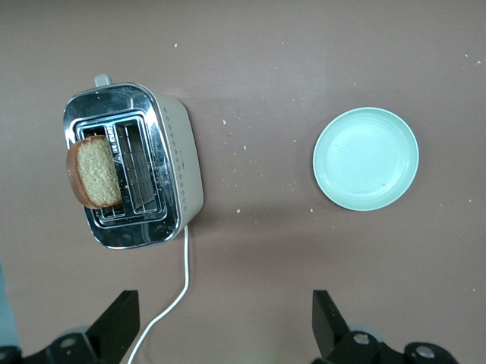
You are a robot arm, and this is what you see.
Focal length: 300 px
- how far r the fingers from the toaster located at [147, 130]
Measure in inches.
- 12.8 inches away.
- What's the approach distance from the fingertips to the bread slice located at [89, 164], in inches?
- 10.2 inches in the pointing direction.
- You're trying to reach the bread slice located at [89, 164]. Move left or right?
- It's left for the bread slice located at [89, 164].
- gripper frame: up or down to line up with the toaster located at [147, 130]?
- It's up in the gripper's frame.
